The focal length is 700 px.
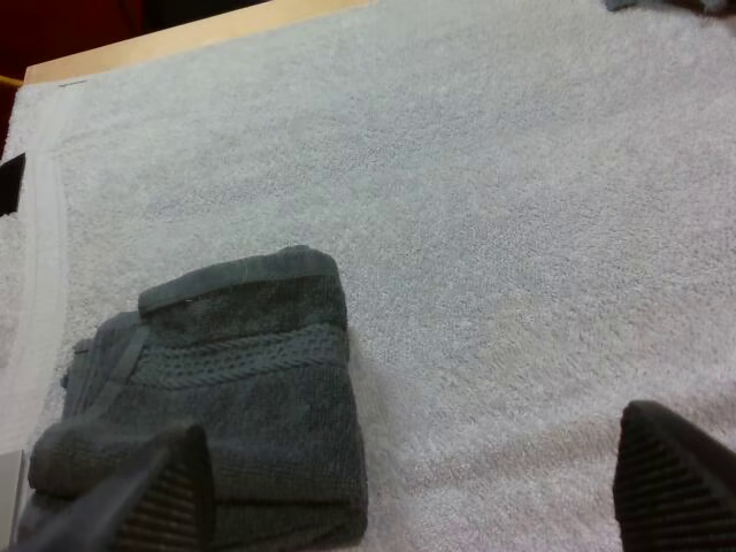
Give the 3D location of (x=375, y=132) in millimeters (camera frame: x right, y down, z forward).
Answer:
(-6, -113, 510)

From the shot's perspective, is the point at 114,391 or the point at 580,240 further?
the point at 580,240

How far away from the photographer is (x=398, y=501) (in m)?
0.329

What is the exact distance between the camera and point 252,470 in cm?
31.3

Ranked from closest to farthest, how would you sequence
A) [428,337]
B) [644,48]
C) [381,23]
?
[428,337] < [644,48] < [381,23]

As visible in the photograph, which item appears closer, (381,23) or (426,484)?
(426,484)

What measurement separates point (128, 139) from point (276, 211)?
163mm

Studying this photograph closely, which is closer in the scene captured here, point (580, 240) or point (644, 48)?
point (580, 240)

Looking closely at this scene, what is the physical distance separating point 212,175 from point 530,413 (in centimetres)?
29.2

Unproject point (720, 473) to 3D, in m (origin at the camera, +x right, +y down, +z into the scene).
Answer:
(0.037, 0.020, 0.078)

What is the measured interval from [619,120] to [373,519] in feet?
1.023

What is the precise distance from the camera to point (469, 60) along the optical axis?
0.548 m

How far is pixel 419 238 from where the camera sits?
43.5cm

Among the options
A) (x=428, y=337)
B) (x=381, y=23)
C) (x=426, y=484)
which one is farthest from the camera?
(x=381, y=23)

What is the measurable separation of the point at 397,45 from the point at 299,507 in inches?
16.00

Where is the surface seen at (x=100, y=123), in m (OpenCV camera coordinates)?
(-0.229, -0.133, 0.572)

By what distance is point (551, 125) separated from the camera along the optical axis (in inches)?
19.00

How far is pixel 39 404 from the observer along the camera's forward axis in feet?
1.311

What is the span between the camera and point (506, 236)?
0.425 m

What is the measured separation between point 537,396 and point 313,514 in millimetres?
126

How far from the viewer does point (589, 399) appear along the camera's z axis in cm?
34.6

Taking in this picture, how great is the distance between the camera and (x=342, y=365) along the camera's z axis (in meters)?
0.341

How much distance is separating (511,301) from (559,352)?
0.138 feet
